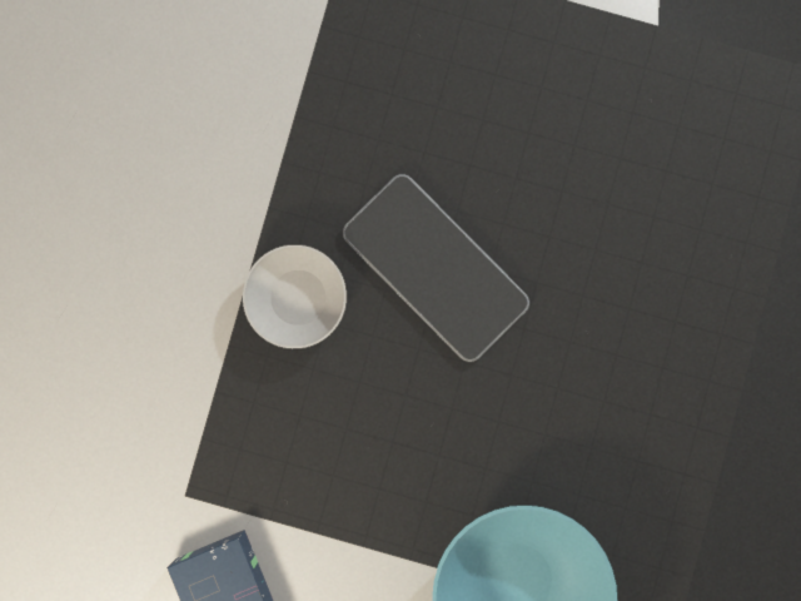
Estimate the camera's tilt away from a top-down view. Roughly 2 deg.
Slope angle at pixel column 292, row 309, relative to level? Roughly 0 deg.
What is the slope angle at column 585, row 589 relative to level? Roughly 50 deg.
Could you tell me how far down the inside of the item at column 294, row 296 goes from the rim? Roughly 0.9 in.
